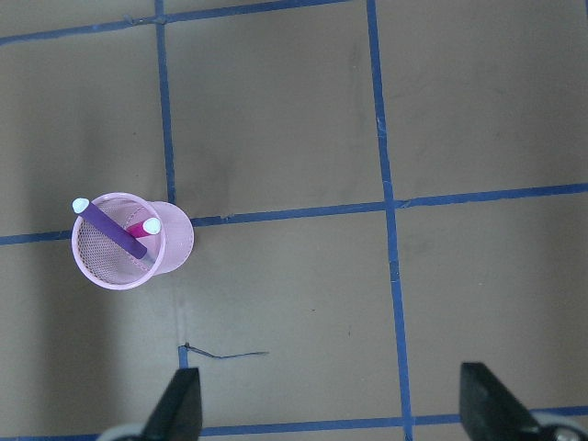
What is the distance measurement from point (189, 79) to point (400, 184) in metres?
0.269

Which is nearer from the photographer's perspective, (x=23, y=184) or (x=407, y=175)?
(x=407, y=175)

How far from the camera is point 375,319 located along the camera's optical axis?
0.475 metres

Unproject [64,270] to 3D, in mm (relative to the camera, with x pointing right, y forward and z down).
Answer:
(-271, 501, 59)

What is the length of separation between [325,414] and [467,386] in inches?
14.82

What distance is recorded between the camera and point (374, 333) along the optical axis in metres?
0.475

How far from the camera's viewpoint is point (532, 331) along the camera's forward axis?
46.3 centimetres

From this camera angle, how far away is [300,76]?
1.590ft

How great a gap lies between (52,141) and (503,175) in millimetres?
518

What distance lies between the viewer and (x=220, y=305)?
19.19 inches

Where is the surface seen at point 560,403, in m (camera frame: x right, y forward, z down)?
(0.287, 0.460, 0.199)

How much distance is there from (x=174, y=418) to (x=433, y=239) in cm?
40.3

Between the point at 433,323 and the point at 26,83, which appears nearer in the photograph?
the point at 433,323

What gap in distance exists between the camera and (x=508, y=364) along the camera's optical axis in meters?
0.465

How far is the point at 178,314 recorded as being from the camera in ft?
1.611

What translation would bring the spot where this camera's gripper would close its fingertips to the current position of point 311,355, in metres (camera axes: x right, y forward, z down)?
(0.006, 0.319, 0.093)

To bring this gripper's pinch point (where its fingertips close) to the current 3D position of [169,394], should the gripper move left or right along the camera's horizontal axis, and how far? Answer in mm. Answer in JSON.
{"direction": "left", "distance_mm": 49}

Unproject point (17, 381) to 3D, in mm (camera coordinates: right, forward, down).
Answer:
(-330, 504, 191)

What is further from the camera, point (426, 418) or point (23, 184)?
point (23, 184)

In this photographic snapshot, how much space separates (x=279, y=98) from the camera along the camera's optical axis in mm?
486

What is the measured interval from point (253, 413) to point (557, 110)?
0.476m

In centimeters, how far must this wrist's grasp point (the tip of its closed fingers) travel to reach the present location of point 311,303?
32.2

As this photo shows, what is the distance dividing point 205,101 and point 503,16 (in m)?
0.346

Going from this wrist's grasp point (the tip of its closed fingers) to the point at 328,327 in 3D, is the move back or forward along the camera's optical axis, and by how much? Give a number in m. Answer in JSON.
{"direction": "forward", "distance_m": 0.319}

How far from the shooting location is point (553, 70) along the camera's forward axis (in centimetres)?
46.5
